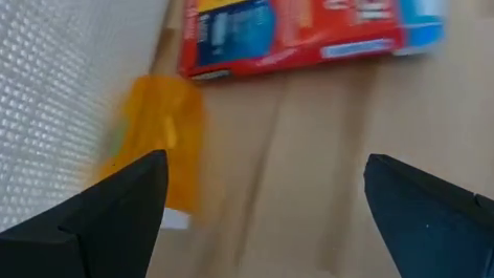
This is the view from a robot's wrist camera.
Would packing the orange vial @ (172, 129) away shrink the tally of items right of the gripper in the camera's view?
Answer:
No.
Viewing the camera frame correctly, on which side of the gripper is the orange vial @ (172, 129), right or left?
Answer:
Left.
